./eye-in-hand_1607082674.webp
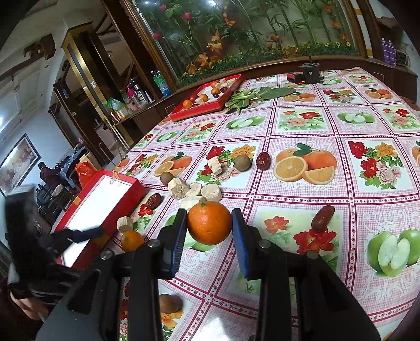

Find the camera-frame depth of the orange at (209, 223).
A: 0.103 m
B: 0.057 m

A: 0.103 m

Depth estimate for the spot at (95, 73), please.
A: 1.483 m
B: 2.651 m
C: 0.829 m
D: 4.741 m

A: 1.483 m

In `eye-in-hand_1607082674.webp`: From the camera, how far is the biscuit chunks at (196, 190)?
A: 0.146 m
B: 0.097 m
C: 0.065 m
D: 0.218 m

D: 0.218 m

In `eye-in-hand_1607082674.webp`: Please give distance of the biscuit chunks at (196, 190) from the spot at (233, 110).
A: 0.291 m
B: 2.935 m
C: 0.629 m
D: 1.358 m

A: 0.291 m

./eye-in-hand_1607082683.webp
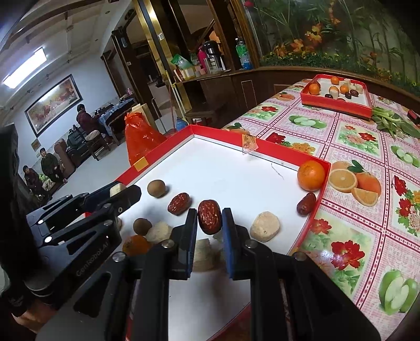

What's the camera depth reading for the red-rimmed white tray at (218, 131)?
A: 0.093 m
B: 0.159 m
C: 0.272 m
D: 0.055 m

C: 0.272 m

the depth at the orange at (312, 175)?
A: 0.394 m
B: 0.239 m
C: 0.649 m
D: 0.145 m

D: 0.145 m

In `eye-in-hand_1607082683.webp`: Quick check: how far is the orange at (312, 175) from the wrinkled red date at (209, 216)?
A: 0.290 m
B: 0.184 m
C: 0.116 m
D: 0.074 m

C: 0.116 m

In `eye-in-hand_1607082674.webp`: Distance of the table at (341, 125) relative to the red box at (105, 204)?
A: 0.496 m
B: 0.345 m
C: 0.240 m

A: 0.496 m

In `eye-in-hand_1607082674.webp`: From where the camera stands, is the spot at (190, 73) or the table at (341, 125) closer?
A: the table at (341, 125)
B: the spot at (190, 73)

A: the table at (341, 125)

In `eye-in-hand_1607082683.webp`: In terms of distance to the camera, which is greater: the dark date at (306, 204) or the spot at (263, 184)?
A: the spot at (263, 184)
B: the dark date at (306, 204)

A: the spot at (263, 184)

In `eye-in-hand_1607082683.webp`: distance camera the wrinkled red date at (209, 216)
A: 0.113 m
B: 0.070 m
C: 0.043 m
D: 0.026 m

A: 0.113 m

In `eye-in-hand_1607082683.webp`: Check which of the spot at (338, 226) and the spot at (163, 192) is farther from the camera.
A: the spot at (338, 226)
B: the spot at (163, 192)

B: the spot at (163, 192)

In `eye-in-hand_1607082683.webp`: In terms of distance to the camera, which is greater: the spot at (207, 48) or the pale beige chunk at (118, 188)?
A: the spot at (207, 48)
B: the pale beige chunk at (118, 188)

A: the spot at (207, 48)

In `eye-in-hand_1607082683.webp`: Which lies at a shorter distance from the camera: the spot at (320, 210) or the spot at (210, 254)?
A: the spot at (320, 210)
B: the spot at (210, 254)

B: the spot at (210, 254)

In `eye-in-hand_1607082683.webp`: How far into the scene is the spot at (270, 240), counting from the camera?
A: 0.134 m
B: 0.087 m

A: 0.134 m

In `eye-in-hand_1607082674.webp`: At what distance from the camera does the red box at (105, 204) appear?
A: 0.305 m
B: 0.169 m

A: 0.305 m

